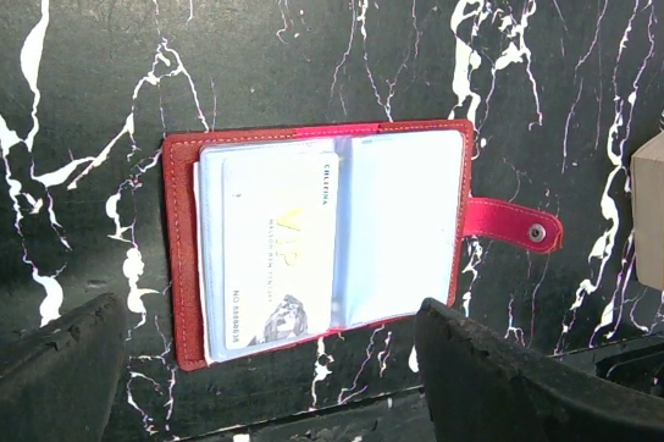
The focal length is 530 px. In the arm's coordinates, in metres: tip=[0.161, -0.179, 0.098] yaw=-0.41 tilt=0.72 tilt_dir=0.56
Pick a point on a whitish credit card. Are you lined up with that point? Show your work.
Whitish credit card: pixel (280, 191)
Spot straight below the gripper: (184, 236)
Error right in the picture: about 0.041 m
Error up in the picture: about 0.017 m
Picture right, in the arm's axes = (cos(yaw), sin(yaw)) = (cos(-0.41), sin(-0.41)) = (0.917, -0.399)
Picture up, in the arm's axes = (-sin(yaw), cos(yaw)) = (0.399, 0.917)
Move = error right * picture right + error up * picture up = 0.041 * (0.917, -0.399) + 0.017 * (0.399, 0.917) = (0.044, -0.001) m
Goal = tip + move = (0.161, -0.179) + (0.044, -0.001) = (0.205, -0.180) m
Length of the move = sqrt(0.044^2 + (-0.001)^2) = 0.044 m
Lined up (within 0.02 m)? 0.044 >= 0.02, so no
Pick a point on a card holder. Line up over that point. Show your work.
Card holder: pixel (363, 183)
Spot straight below the gripper: (184, 236)
Error right in the picture: about 0.083 m
Error up in the picture: about 0.017 m
Picture right, in the arm's axes = (cos(yaw), sin(yaw)) = (cos(-0.41), sin(-0.41)) = (0.917, -0.399)
Picture up, in the arm's axes = (-sin(yaw), cos(yaw)) = (0.399, 0.917)
Move = error right * picture right + error up * picture up = 0.083 * (0.917, -0.399) + 0.017 * (0.399, 0.917) = (0.083, -0.018) m
Goal = tip + move = (0.161, -0.179) + (0.083, -0.018) = (0.244, -0.197) m
Length of the move = sqrt(0.083^2 + (-0.018)^2) = 0.085 m
Lined up already (within 0.02 m)? 0.085 >= 0.02, so no
